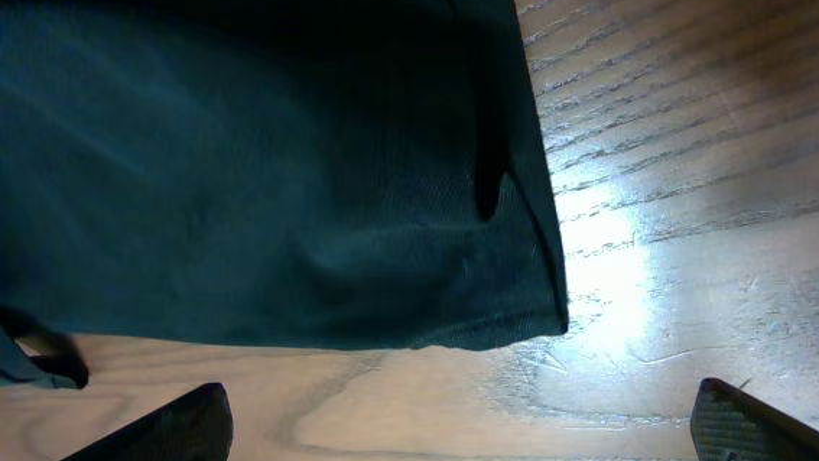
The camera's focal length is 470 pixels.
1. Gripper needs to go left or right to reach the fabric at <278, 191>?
left
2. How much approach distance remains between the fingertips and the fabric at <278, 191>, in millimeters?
72 millimeters
